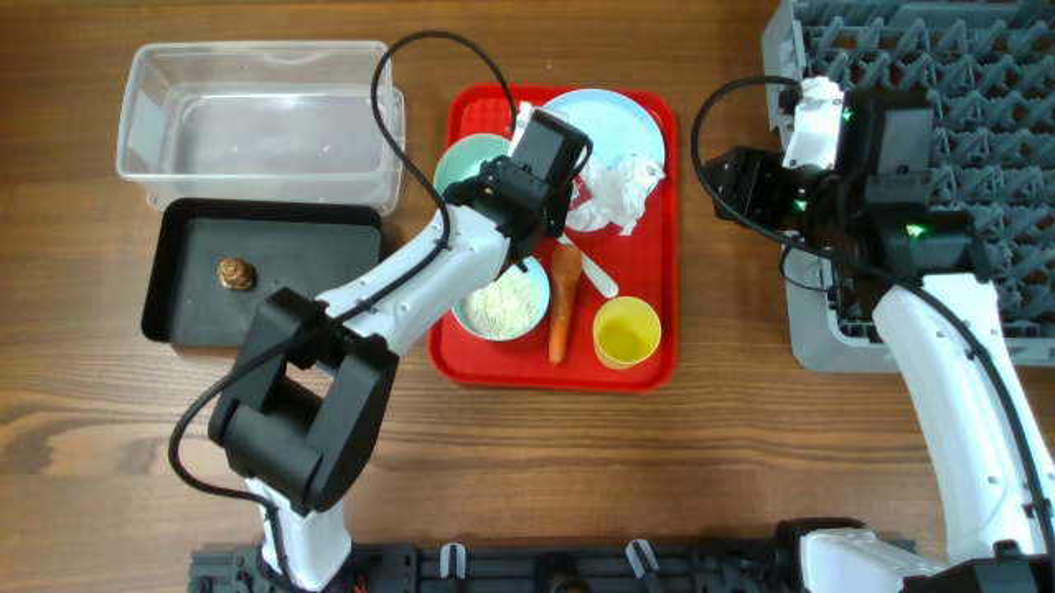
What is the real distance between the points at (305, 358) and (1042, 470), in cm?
45.1
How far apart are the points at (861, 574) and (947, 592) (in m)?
0.164
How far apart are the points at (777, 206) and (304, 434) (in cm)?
43.1
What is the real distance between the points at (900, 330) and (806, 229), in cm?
15.5
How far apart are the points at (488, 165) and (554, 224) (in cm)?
9.4
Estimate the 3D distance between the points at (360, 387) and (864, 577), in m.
0.405
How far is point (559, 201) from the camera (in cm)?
79.8
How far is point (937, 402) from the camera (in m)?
0.462
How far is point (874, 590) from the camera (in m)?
0.551
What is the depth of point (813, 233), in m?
0.620
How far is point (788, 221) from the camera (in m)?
0.645
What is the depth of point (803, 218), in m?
0.623
